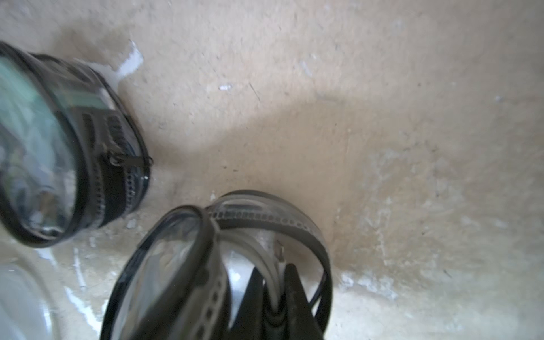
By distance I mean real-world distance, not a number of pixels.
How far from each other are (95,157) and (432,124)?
163 millimetres

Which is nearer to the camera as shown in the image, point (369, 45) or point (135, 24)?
point (369, 45)

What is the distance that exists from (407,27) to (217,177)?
0.12m

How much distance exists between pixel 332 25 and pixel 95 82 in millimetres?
135

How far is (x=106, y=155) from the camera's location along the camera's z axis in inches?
3.88

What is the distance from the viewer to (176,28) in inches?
4.23

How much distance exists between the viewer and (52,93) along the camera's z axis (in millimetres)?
88

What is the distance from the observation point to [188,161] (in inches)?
4.57

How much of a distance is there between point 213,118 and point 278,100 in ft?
0.13

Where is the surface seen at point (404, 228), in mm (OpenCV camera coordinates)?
(68, 28, 97)

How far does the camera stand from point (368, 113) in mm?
94

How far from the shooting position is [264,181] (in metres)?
0.11

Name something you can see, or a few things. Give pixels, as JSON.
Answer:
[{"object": "white cable", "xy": [258, 250]}]

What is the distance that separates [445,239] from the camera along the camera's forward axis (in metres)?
0.09

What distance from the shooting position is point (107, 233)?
0.14 metres

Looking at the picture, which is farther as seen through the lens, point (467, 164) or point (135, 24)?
point (135, 24)

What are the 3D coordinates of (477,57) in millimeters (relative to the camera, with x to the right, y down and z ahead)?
(90, -45, 83)
